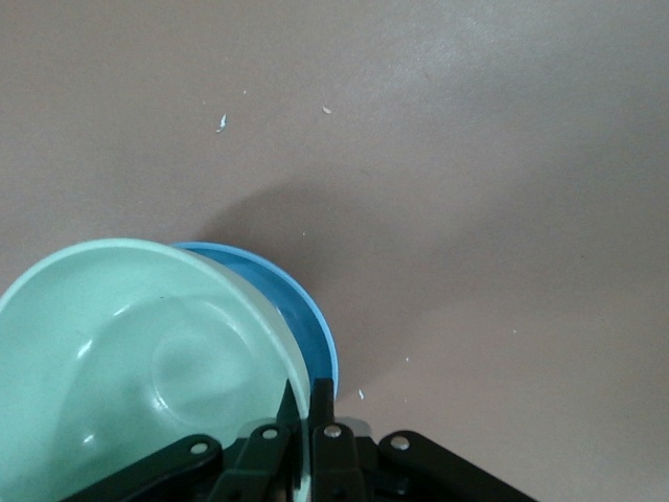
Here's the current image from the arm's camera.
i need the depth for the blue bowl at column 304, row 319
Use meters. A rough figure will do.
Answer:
0.23 meters
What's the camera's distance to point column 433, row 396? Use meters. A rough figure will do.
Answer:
0.26 meters
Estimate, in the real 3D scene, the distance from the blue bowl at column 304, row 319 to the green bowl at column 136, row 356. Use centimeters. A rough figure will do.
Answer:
9 centimeters
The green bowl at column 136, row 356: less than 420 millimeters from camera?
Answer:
yes
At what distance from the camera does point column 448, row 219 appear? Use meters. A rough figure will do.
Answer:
0.24 meters
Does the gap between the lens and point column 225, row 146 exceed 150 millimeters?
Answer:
yes
